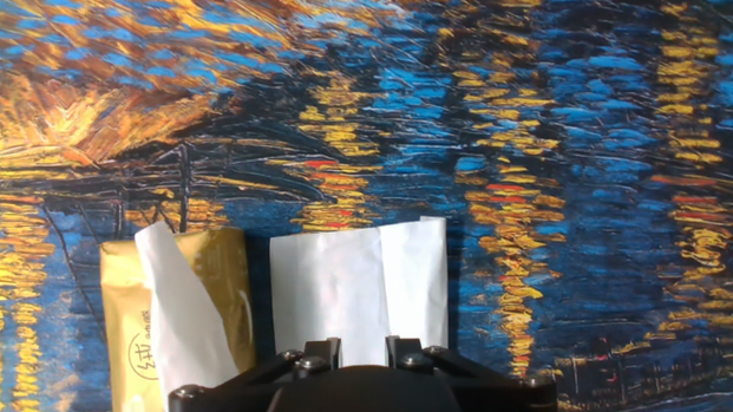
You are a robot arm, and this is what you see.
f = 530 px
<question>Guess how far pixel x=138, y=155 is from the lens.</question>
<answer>around 432 mm</answer>
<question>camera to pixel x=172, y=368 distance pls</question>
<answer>around 331 mm</answer>
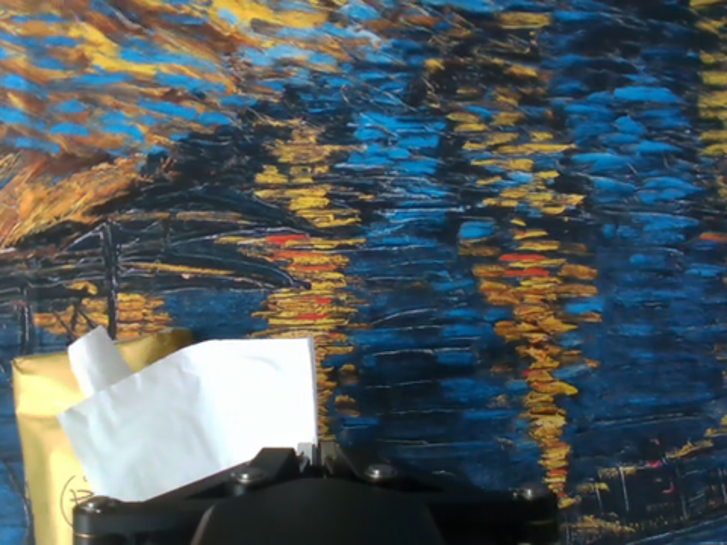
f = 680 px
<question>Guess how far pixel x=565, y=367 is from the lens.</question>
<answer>around 421 mm</answer>
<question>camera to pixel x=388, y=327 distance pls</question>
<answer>around 417 mm</answer>
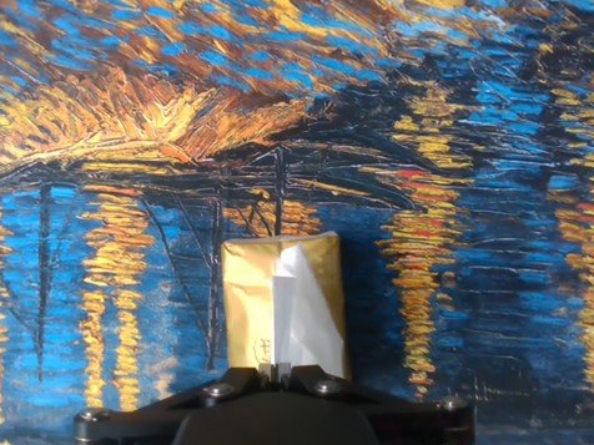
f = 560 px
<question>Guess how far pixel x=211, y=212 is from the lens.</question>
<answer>around 466 mm</answer>
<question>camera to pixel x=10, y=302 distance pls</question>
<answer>around 472 mm</answer>
